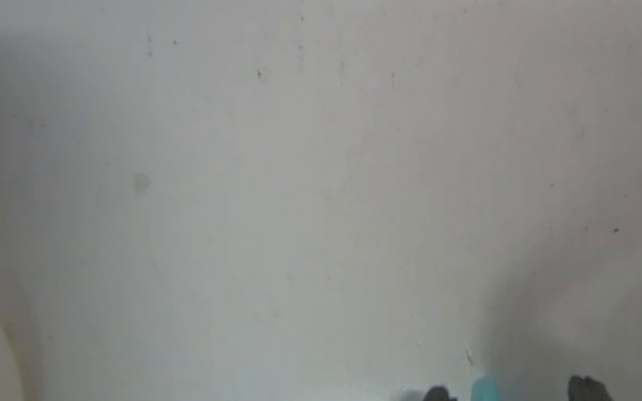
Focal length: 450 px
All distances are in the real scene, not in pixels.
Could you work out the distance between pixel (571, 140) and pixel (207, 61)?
Roughly 9.6 centimetres.
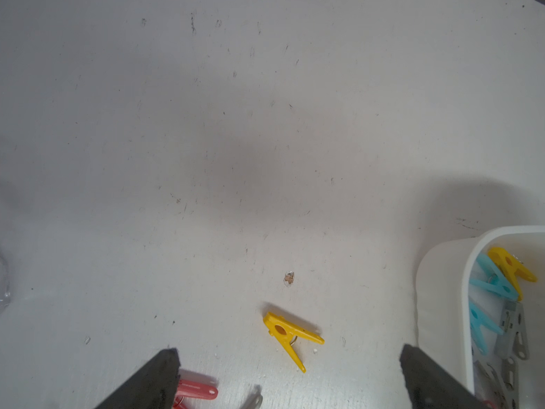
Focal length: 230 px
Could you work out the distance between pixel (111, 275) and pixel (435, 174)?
Roughly 32.7 centimetres.
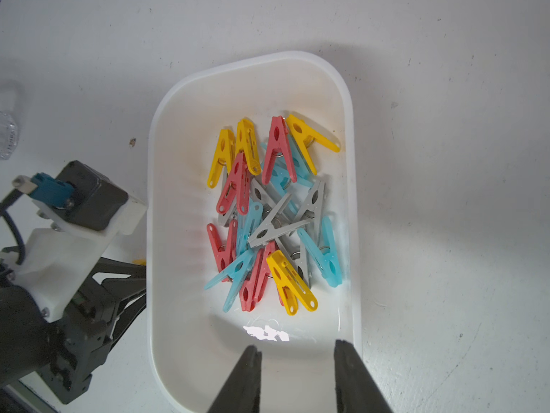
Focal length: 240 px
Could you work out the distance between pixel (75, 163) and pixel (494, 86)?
Roughly 31.1 centimetres.
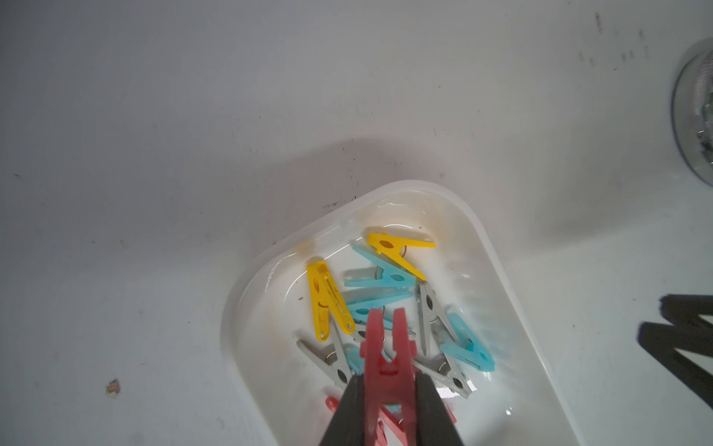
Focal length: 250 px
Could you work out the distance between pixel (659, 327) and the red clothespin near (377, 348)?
Roughly 18.2 centimetres.
